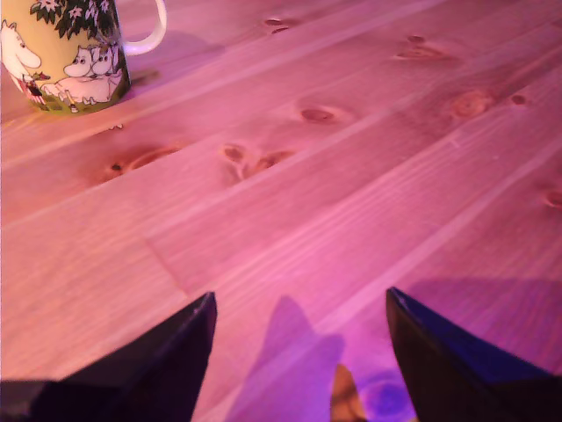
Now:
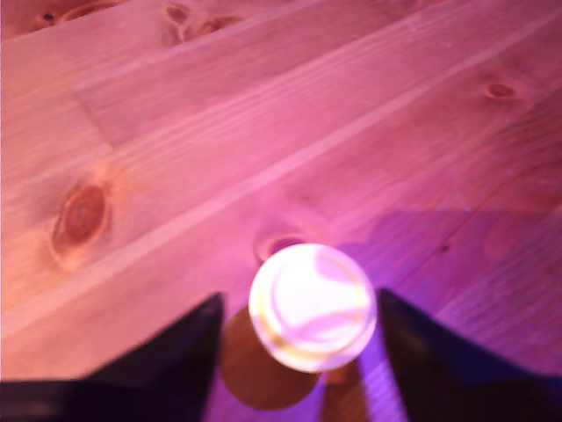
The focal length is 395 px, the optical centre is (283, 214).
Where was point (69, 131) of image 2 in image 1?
[144, 281]
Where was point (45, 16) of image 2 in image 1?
[113, 166]
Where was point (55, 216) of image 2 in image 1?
hidden
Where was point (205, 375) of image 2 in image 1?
on the gripper
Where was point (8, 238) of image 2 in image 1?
hidden
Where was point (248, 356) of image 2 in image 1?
out of view
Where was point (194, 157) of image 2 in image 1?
[269, 298]
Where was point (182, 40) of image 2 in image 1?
[241, 178]
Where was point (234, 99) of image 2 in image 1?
[299, 232]
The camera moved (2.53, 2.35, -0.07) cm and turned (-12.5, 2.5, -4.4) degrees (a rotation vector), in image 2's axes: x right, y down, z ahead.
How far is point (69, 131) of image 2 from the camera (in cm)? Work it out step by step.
Match in image 1: (144, 281)
Lens distortion: small
Corrected for the turn = (144, 281) rotated by (12.5, -2.5, 4.4) degrees = (124, 183)
Disparity in x = 124 - 69 = 55 px
Pixels from centre = 124 - 283 = -159 px
Depth = (focal length * move right - pixels from centre * move ahead) / disparity = (395 * 2.53 - (-159) * (-0.07)) / 55 = (999.35 - 11.13) / 55 = 988.22 / 55 = 18.0 cm
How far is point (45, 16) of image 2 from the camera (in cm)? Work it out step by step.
Match in image 1: (113, 166)
Lens distortion: small
Corrected for the turn = (113, 166) rotated by (12.5, -2.5, 4.4) degrees = (90, 58)
Disparity in x = 90 - 45 = 45 px
Pixels from centre = 90 - 283 = -193 px
Depth = (focal length * move right - pixels from centre * move ahead) / disparity = (395 * 2.53 - (-193) * (-0.07)) / 45 = (999.35 - 13.51) / 45 = 985.84 / 45 = 21.9 cm
